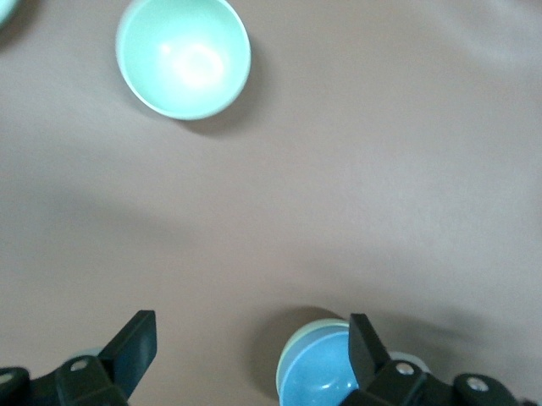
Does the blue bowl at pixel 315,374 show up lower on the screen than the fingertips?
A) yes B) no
A) yes
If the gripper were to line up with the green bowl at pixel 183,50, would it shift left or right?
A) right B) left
B) left
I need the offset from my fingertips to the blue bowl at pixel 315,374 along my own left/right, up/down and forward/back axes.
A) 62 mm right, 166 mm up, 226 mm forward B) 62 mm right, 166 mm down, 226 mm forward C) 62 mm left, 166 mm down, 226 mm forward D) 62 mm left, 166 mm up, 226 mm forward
B) 62 mm right, 166 mm down, 226 mm forward
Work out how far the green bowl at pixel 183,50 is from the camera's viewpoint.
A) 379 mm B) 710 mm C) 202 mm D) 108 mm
A) 379 mm
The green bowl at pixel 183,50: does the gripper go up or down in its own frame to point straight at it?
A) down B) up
B) up
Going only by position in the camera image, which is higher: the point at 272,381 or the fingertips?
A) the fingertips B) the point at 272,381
A) the fingertips
